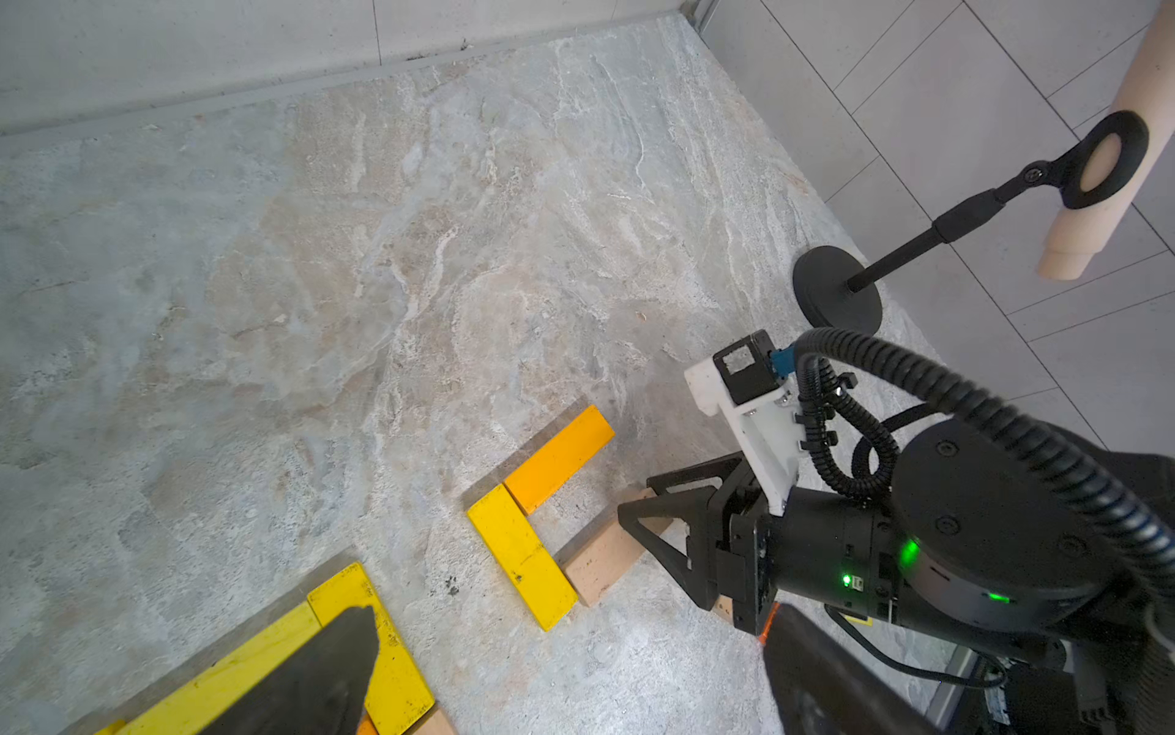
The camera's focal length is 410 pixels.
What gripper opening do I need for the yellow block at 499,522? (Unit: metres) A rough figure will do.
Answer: 0.03 metres
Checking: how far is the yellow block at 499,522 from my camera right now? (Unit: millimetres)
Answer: 272 millimetres
